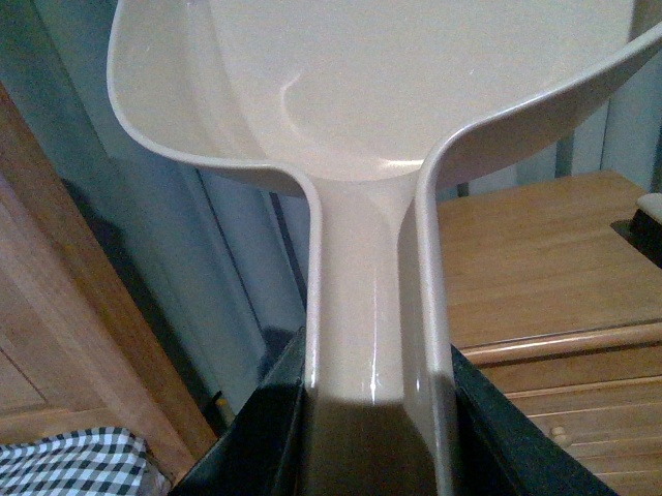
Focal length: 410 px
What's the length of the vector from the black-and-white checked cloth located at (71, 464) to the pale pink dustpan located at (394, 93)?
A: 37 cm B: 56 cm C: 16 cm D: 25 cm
B

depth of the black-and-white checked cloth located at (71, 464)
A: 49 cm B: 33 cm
A

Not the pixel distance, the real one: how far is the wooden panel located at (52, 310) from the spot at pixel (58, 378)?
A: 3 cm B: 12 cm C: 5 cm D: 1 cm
B

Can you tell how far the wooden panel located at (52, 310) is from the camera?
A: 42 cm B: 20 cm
A

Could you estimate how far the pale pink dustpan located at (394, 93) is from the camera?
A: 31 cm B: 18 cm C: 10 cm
B

